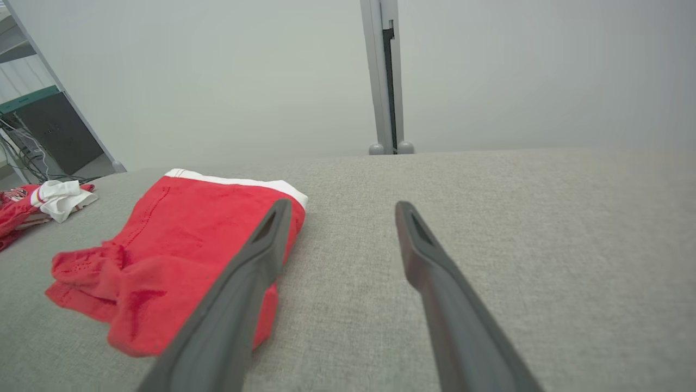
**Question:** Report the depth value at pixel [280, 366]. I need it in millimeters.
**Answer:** 158

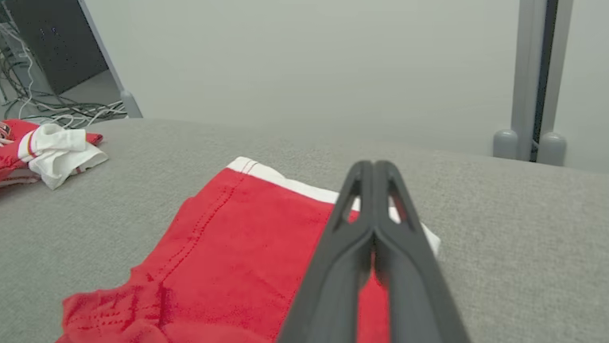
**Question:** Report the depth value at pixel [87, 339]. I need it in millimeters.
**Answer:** 173

